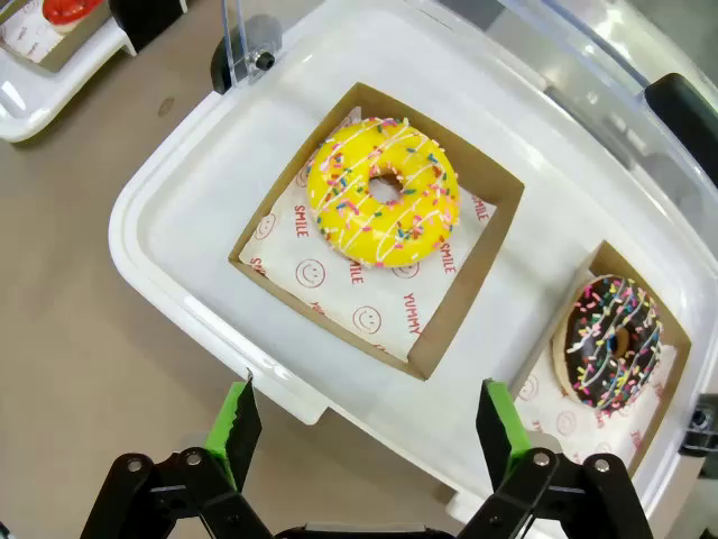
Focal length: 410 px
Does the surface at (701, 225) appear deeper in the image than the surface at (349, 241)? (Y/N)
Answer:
Y
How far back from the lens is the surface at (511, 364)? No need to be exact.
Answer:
253 mm
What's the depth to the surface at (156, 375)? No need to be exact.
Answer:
229 mm
